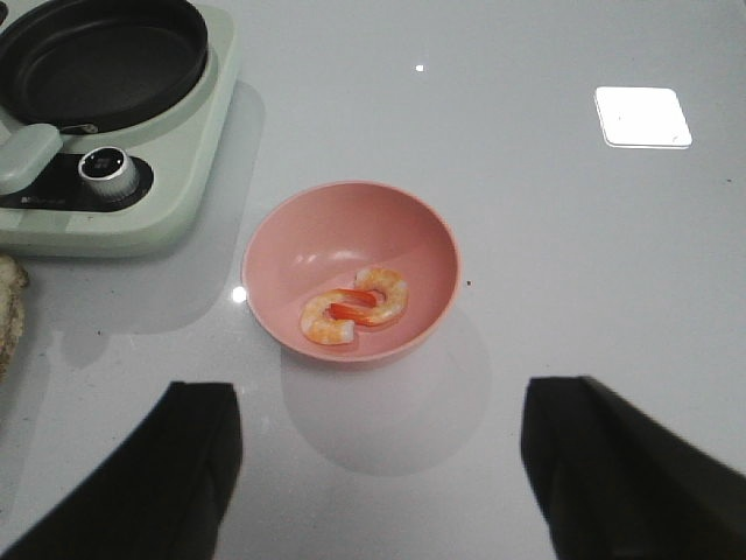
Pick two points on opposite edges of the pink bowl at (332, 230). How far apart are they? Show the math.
Physical size ≈ 13.4 cm
Edge pixels: (241, 271), (459, 271)
Size in the image = 459 - 241 = 218 px
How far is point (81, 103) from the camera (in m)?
0.444
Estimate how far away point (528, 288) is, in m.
0.415
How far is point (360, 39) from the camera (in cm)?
58.2
